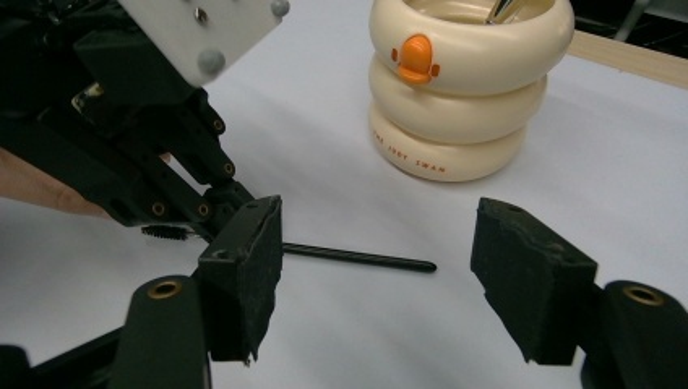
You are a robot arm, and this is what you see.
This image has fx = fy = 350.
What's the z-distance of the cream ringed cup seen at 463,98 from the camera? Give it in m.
Around 0.175 m
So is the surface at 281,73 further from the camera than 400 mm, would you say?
No
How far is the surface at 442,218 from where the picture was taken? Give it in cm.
Around 21.0 cm
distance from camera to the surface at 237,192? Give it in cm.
Around 18.5 cm
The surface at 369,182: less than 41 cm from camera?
Yes
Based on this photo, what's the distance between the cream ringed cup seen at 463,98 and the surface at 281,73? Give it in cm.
Around 19.2 cm
